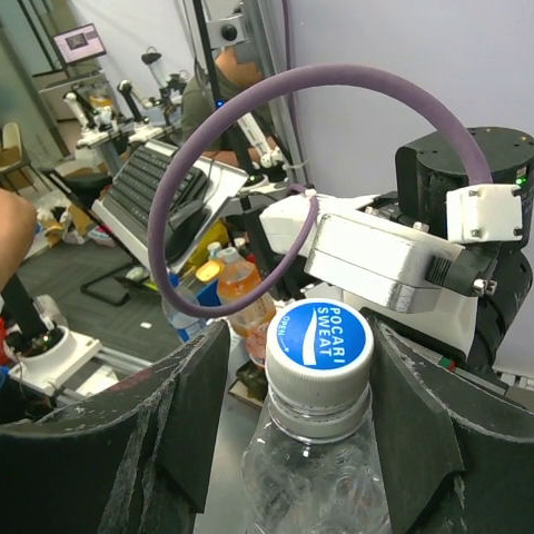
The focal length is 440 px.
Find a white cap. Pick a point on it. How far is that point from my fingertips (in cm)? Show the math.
Where the fingertips would meet: at (297, 330), depth ~ 14.9 cm
White cap: at (319, 338), depth ~ 11.7 cm
Ahead = object depth - fingertip depth = 11.7 - 14.9 = -3.2 cm
Right of the fingertips ~ 0.7 cm
Down from the fingertips ~ -0.2 cm
Total distance = sqrt(ahead**2 + right**2 + down**2) = sqrt((-3.2)**2 + 0.7**2 + (-0.2)**2) = 3.3 cm
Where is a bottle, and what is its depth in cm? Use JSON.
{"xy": [312, 475], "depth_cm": 13.2}
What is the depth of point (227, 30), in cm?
64.2
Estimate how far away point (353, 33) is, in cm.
59.1
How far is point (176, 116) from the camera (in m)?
2.84
